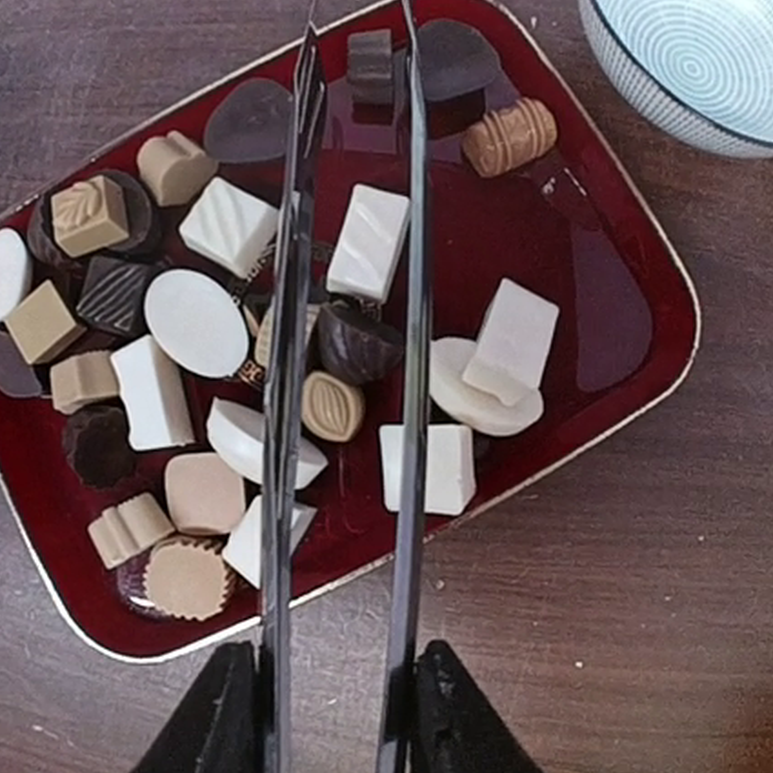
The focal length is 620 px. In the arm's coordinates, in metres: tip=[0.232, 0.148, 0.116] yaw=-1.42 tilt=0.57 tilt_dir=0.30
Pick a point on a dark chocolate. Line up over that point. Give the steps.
Dark chocolate: pixel (248, 128)
Where the gripper would land: (362, 560)
Error right in the picture: about -0.034 m
Error up in the picture: about 0.140 m
Picture right, in the arm's axes = (cos(yaw), sin(yaw)) = (cos(-1.42), sin(-1.42)) = (0.150, -0.989)
Picture up, in the arm's axes = (-sin(yaw), cos(yaw)) = (0.989, 0.150)
Move = error right * picture right + error up * picture up = -0.034 * (0.150, -0.989) + 0.140 * (0.989, 0.150) = (0.133, 0.055) m
Goal = tip + move = (0.232, 0.148) + (0.133, 0.055) = (0.365, 0.203) m
Distance to move = sqrt(0.133^2 + 0.055^2) = 0.144 m
Lined up before the move (within 0.02 m)? 0.144 >= 0.02, so no
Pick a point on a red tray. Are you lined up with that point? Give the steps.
Red tray: pixel (566, 228)
Where the gripper would land: (362, 560)
Error right in the picture: about 0.074 m
Error up in the picture: about 0.106 m
Picture right, in the arm's axes = (cos(yaw), sin(yaw)) = (cos(-1.42), sin(-1.42)) = (0.150, -0.989)
Picture up, in the arm's axes = (-sin(yaw), cos(yaw)) = (0.989, 0.150)
Move = error right * picture right + error up * picture up = 0.074 * (0.150, -0.989) + 0.106 * (0.989, 0.150) = (0.116, -0.057) m
Goal = tip + move = (0.232, 0.148) + (0.116, -0.057) = (0.348, 0.091) m
Distance to move = sqrt(0.116^2 + (-0.057)^2) = 0.129 m
Lined up (within 0.02 m)? 0.129 >= 0.02, so no
